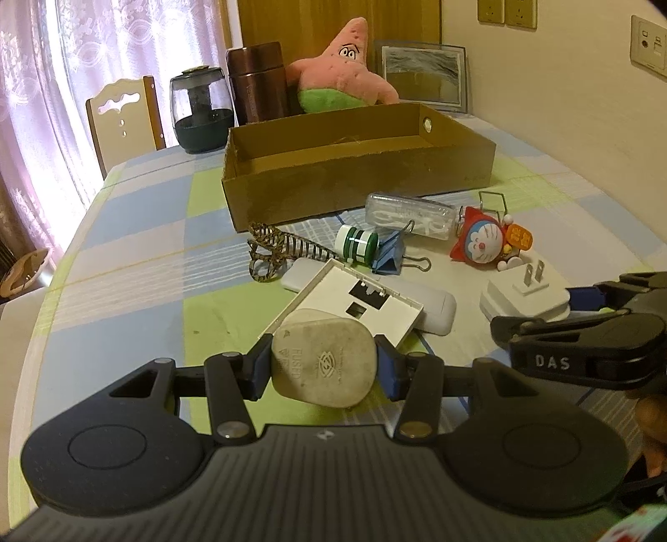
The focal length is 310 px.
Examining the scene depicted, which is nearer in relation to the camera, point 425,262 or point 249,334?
point 249,334

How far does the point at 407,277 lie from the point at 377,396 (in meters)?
0.116

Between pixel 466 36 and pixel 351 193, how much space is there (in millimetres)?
604

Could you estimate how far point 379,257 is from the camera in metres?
0.279

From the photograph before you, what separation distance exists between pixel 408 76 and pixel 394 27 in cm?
14.0

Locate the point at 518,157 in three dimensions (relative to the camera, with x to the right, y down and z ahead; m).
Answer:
(0.348, -0.192, 0.458)

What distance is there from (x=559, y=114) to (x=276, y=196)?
0.547 meters

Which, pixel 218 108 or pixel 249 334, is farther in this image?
pixel 218 108

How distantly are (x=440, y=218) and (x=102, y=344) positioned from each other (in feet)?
1.086

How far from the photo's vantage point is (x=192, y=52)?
3.547ft

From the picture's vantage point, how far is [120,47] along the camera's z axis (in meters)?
0.905

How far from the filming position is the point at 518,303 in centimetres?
19.0

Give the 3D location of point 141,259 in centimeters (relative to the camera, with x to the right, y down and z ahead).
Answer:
(-21.1, -0.6, 31.3)

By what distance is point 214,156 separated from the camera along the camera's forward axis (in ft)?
1.734

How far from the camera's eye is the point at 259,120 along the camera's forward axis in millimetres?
552

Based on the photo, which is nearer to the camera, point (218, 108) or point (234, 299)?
point (234, 299)

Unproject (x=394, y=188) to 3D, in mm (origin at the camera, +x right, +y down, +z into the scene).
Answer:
(80, -88, 346)

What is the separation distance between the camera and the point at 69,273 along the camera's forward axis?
30.3 cm

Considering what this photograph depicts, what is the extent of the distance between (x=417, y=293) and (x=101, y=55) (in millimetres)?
1600

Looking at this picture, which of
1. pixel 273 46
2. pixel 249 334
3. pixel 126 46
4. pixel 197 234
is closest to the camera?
pixel 249 334

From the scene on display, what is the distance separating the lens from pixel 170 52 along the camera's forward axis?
1.046 metres

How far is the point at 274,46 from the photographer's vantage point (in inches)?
18.94

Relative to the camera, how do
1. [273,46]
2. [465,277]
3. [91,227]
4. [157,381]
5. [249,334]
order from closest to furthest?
[157,381]
[249,334]
[465,277]
[91,227]
[273,46]
